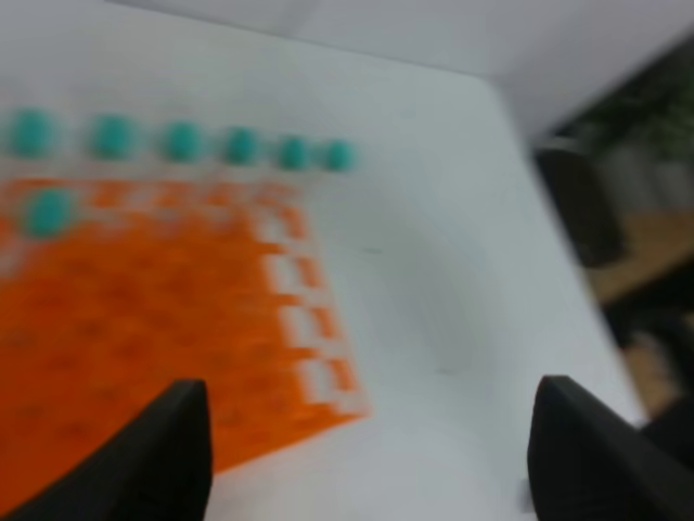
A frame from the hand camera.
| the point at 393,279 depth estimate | 672 mm |
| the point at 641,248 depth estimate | 3070 mm |
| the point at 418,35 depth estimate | 770 mm |
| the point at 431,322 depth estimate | 681 mm |
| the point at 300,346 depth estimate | 501 mm |
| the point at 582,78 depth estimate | 1097 mm |
